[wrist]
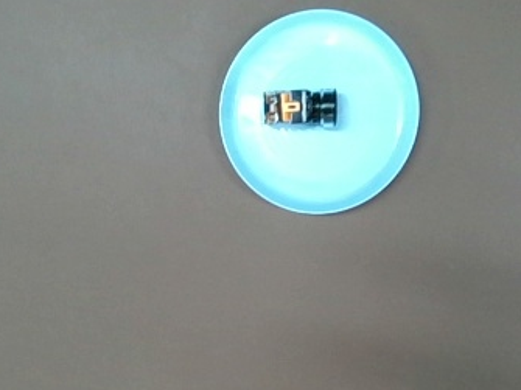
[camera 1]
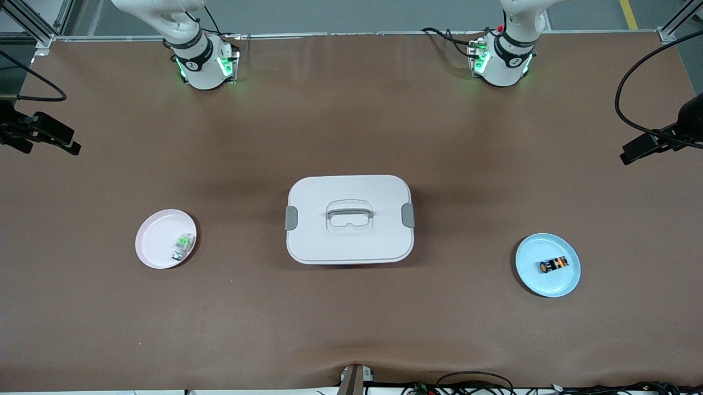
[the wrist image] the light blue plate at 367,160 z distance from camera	57.6 centimetres
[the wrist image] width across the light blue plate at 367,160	18.6 centimetres
